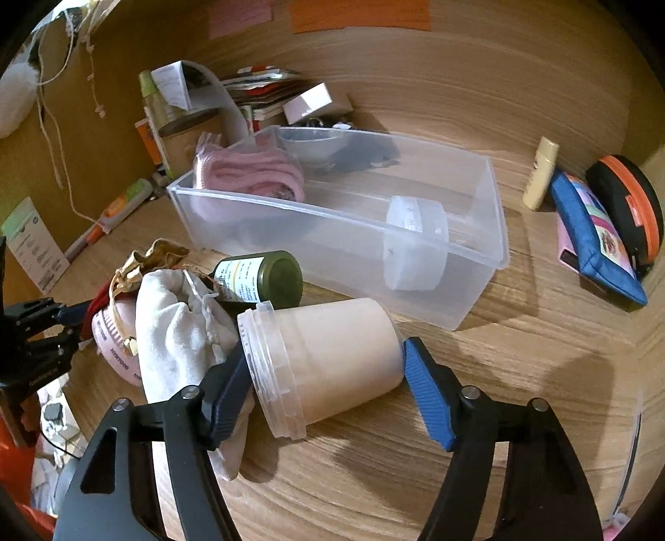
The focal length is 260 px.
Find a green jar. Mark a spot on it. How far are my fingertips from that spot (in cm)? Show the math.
Where the fingertips would meet: pixel (331, 347), depth ≈ 12.9 cm
Green jar: pixel (266, 279), depth ≈ 14.4 cm
Forward = object depth − fingertip depth = 14.4 − 12.9 = 1.5 cm
Right of the fingertips ≈ -3.7 cm
Down from the fingertips ≈ -3.5 cm
Total distance = √(forward² + right² + down²) = √(1.5² + (-3.7)² + (-3.5)²) = 5.3 cm
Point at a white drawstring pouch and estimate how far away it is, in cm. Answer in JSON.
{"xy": [175, 325], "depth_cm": 9.6}
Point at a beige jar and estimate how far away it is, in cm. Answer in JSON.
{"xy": [333, 358], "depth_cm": 9.7}
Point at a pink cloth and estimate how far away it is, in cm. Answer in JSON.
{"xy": [249, 175], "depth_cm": 22.9}
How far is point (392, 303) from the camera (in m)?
0.173
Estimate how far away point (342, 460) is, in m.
0.114
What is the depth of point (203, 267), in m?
0.226
